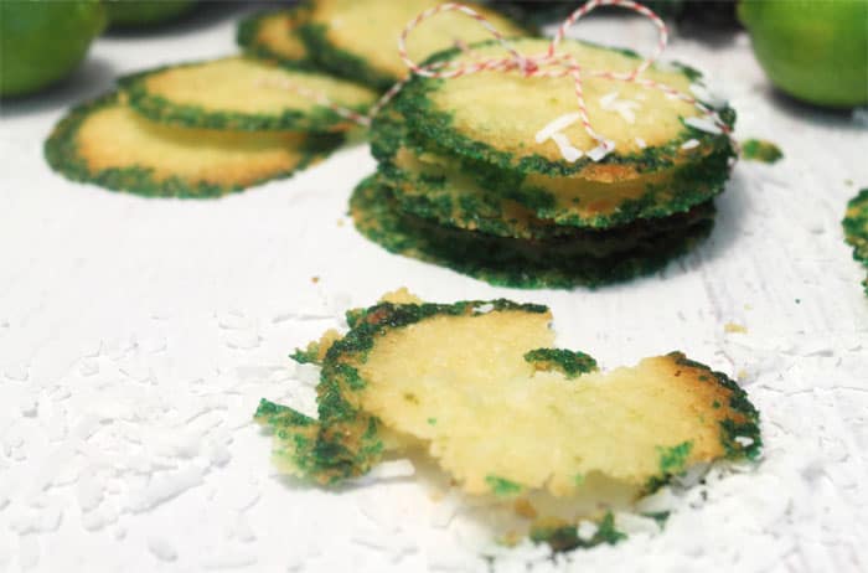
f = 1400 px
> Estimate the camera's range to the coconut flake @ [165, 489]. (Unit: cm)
17.9 centimetres
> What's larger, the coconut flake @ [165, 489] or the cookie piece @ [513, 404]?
the cookie piece
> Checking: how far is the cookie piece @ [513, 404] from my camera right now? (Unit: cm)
17.9 centimetres
